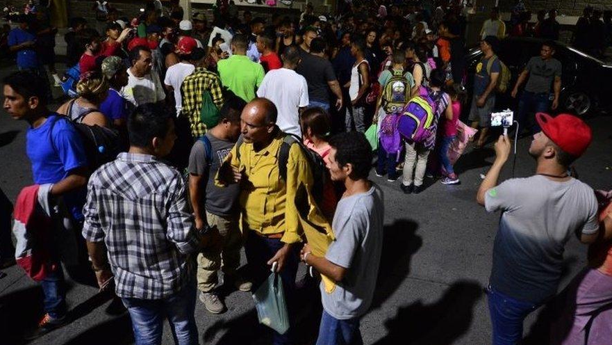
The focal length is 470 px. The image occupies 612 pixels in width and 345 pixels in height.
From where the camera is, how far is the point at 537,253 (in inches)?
98.6

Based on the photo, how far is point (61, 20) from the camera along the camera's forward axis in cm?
1720

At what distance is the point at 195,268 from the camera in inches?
114

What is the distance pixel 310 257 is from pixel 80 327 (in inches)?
88.8

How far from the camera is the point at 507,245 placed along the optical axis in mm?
2611

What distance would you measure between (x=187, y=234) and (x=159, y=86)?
12.8 ft

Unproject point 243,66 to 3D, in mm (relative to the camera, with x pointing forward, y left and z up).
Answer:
(5835, 779, 1320)

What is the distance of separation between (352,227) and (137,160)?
3.66 ft

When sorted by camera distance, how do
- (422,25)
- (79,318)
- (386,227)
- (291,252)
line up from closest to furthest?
(291,252) → (79,318) → (386,227) → (422,25)

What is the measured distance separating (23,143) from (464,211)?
6585 mm

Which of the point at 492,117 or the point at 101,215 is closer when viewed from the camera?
the point at 101,215

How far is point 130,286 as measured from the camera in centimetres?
247

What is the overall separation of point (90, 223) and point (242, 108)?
1295 mm

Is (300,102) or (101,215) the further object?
(300,102)

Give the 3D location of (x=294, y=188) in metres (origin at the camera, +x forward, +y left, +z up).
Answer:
(2.88, 0.07, -0.10)

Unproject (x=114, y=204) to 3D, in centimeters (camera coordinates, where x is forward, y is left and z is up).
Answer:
(236, 97, -16)

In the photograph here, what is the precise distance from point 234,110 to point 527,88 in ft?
20.1

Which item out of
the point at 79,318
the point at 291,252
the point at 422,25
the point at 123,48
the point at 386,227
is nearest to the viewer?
the point at 291,252

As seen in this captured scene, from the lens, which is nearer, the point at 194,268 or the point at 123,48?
the point at 194,268

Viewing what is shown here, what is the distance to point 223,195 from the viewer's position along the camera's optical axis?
341cm

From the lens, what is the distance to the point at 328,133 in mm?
3864

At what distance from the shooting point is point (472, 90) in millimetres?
9111

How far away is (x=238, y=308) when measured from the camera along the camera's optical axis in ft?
12.7
